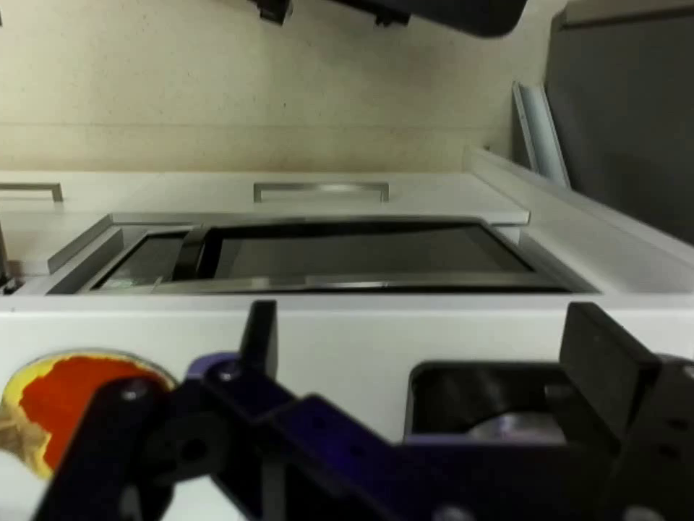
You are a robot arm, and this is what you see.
1. Estimate the camera's range to the counter at [372, 340].
19 in
2. Ranking the spot at [344, 189] and the spot at [311, 157] by distance from the camera, which comes out farther?
the spot at [311, 157]
3. Let me know the depth of the spot at [239, 271].
24 in
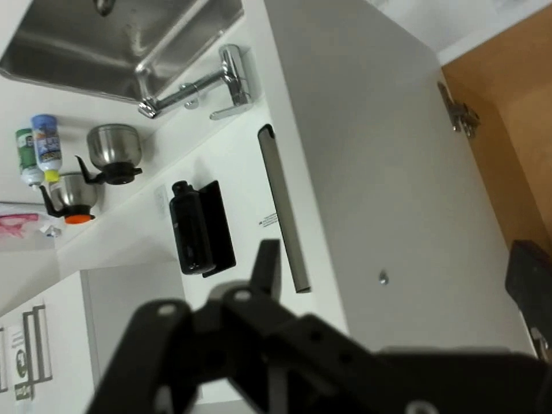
4. Estimate the camera's range to the spot at [90, 198].
61 in
5. Let me know the depth of the spot at [295, 327].
4 in
